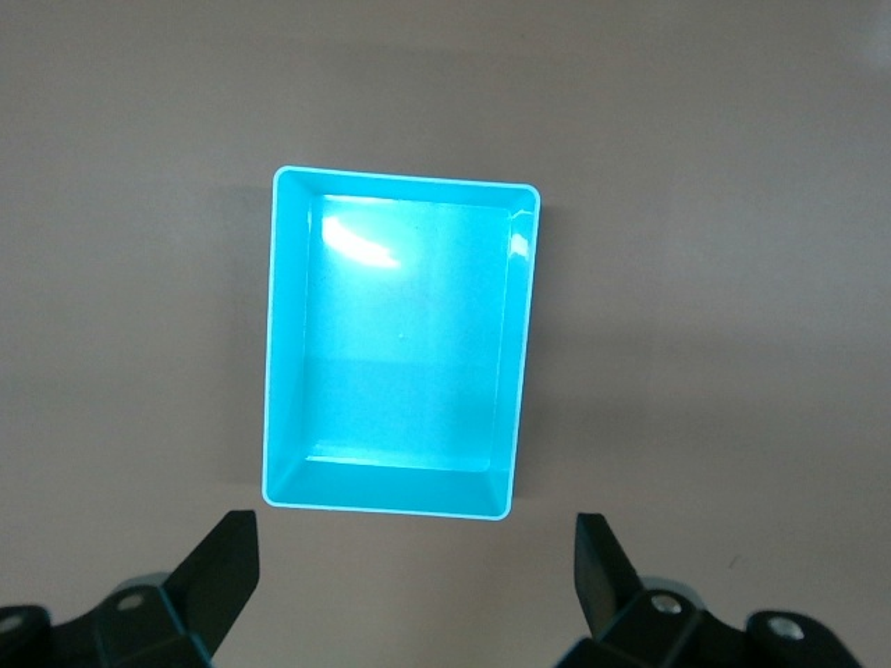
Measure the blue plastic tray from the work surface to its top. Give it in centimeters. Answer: 8.7
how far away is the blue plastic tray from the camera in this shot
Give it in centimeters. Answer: 60.0
